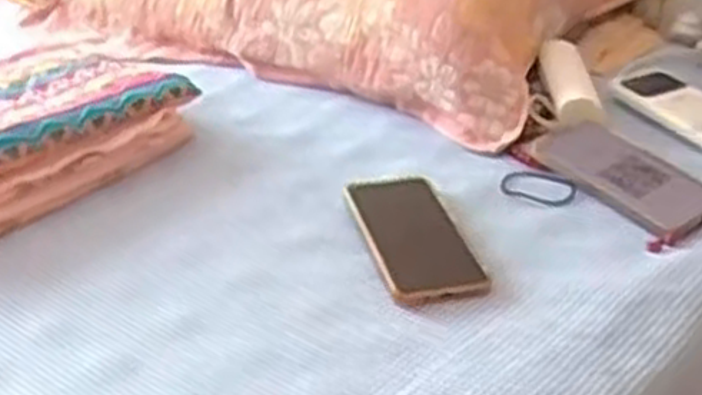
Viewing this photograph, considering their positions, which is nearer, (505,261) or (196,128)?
(505,261)

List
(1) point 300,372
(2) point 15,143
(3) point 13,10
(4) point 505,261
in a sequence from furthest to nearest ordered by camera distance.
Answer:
1. (3) point 13,10
2. (2) point 15,143
3. (4) point 505,261
4. (1) point 300,372

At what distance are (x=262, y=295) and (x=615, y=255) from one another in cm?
28.4

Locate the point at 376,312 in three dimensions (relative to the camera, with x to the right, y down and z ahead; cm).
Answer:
(1.9, 8.6, 75.1)

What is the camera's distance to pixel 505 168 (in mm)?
923

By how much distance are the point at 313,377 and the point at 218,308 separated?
0.358 ft

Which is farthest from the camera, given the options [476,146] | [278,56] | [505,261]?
[278,56]

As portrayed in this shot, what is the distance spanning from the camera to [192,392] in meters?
0.683

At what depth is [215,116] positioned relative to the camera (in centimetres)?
102.1

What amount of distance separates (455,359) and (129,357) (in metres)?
0.232

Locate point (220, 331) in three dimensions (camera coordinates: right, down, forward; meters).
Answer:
(-0.096, 0.099, 0.742)

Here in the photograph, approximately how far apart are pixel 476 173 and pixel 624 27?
1.293 ft

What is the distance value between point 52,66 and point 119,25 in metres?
0.242

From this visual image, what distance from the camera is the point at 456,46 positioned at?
100.2 centimetres

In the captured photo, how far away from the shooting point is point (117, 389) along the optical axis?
2.247 feet

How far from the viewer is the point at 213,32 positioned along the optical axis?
45.98 inches

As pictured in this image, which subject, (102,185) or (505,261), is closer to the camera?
(505,261)

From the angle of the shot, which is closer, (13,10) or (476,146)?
(476,146)

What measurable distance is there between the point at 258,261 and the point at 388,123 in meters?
0.264

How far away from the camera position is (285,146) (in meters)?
0.990

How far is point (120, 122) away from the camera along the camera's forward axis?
943 millimetres

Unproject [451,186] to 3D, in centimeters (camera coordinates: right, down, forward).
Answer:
(8.8, -0.9, 89.4)

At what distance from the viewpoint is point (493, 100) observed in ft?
3.218
